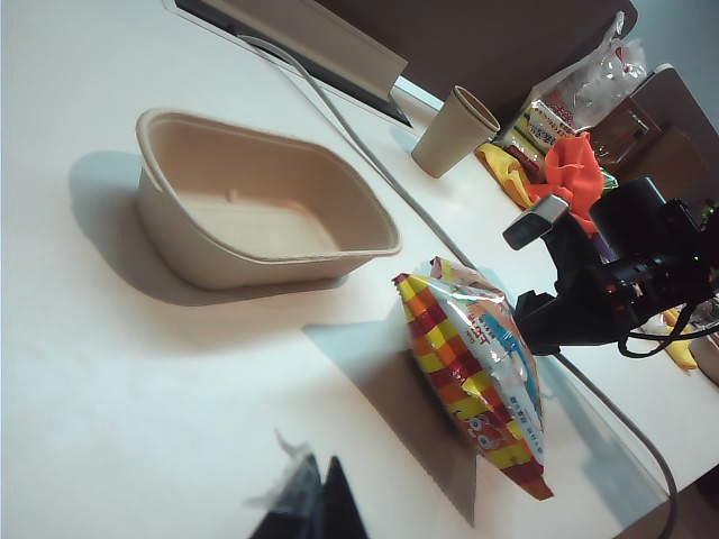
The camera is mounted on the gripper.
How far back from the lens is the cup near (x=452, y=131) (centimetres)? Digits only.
64.6
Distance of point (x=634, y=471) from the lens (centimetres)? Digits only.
48.7
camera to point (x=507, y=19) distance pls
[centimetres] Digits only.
83.2
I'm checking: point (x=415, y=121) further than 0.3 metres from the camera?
Yes.
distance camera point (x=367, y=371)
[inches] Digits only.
13.0
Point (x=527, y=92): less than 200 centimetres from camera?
Yes.
